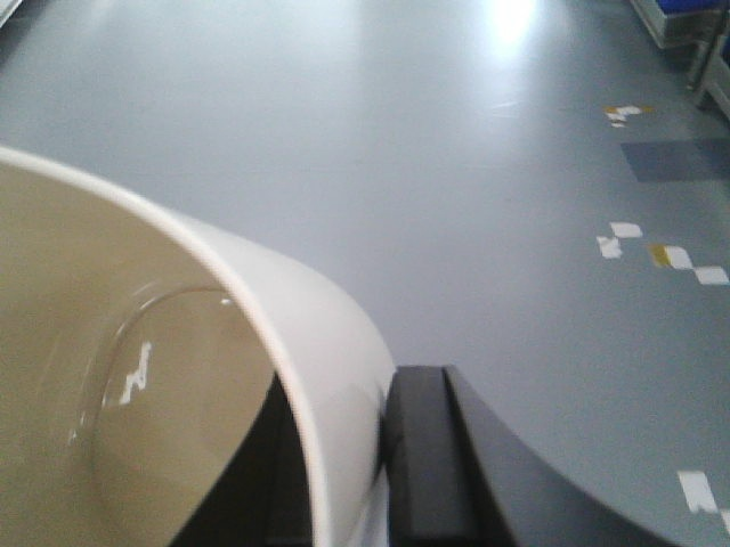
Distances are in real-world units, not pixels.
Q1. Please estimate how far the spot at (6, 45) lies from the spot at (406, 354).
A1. About 2.20 meters, straight-line.

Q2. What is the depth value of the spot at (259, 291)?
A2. Close to 0.09 meters.

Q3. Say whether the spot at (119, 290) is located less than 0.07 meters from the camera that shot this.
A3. no

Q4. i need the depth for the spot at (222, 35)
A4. That's 2.25 meters.

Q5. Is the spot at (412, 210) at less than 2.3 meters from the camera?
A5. yes

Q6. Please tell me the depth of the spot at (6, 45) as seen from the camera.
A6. Depth: 2.35 meters.

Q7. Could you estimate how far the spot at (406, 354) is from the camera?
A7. I'd say 1.27 meters.

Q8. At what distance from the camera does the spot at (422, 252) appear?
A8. It's about 1.45 meters away.

